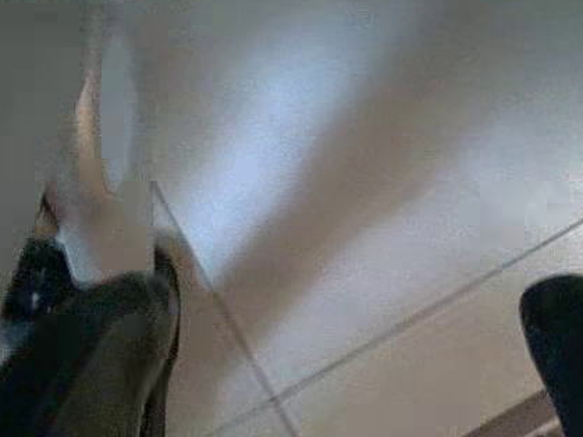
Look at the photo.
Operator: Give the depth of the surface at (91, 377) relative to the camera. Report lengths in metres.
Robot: The camera is 0.071 m from the surface at (91, 377).
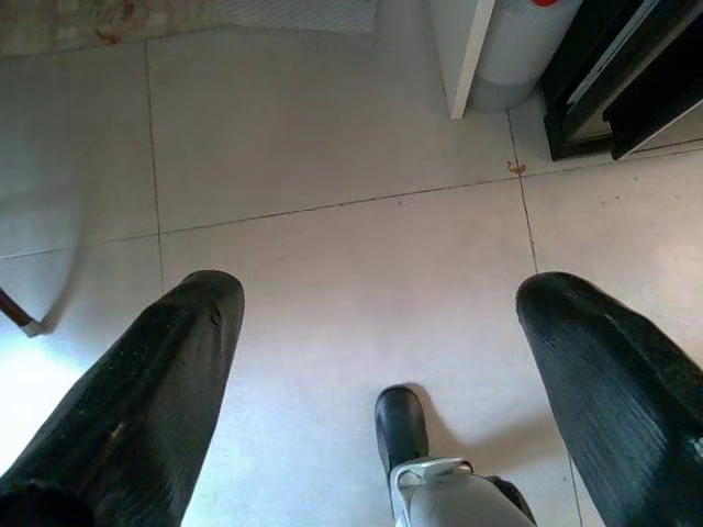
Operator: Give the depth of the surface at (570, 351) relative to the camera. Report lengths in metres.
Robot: The camera is 0.080 m from the surface at (570, 351).
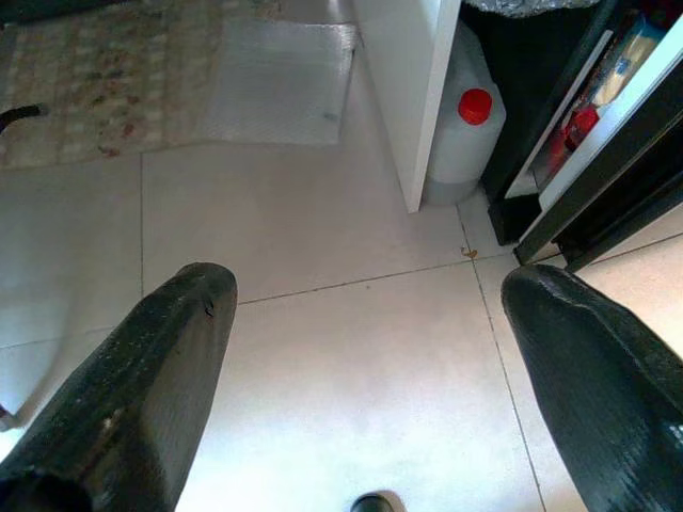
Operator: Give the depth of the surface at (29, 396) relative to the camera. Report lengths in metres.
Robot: The camera is 0.680 m from the surface at (29, 396).
